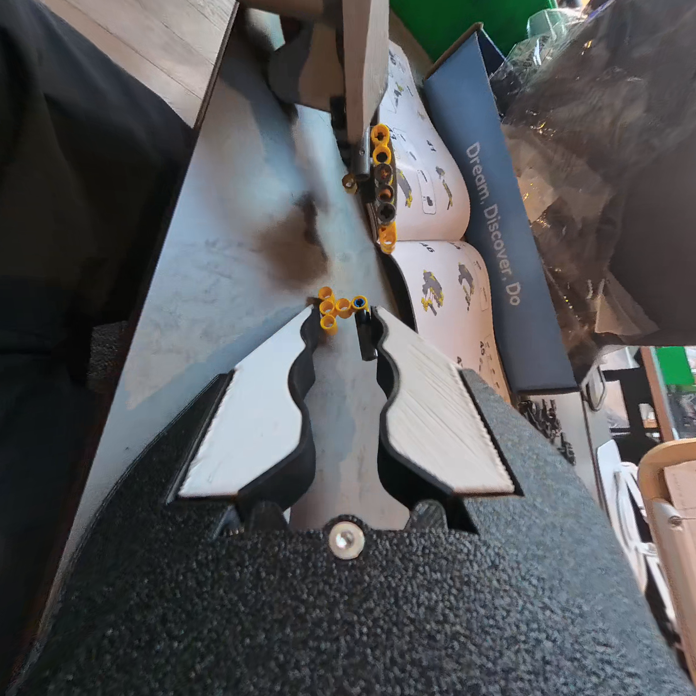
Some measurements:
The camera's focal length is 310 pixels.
**Question:** Estimate the real-world distance between the black pin at (x=364, y=331) and the dark blue box at (x=495, y=231). (in inches) Digits only.
**Answer:** 8.3

**Question:** camera to the point at (x=300, y=491) distance pls
(in inches) Digits only.
**Answer:** 3.0

**Question:** Estimate depth: the black pin at (x=364, y=331). (in inches) Digits only.
**Answer:** 5.7

**Question:** Which one is deeper in the image, the dark blue box at (x=495, y=231) or the assembly at (x=382, y=183)?
**Answer:** dark blue box

**Question:** Using depth, how far is the point at (x=300, y=491) from the assembly at (x=382, y=183) (inches)? Digits only.
**Answer:** 4.5

**Question:** I'm trying to tell which is farther from the camera, the point at (x=122, y=511) or the point at (x=310, y=277).
**Answer:** point at (x=310, y=277)

